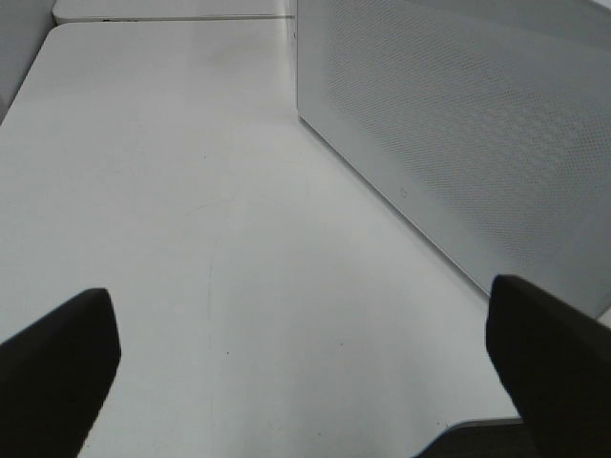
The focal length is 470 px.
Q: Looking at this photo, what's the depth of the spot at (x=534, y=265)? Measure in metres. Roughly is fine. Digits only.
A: 0.34
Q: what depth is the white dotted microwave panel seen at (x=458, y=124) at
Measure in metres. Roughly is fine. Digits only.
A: 0.34
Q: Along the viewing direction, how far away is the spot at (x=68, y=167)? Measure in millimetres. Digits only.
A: 509
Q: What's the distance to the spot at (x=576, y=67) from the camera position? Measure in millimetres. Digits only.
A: 255
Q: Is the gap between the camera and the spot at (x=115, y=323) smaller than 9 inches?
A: yes
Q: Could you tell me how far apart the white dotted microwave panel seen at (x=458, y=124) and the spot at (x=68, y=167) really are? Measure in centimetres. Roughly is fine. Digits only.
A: 40
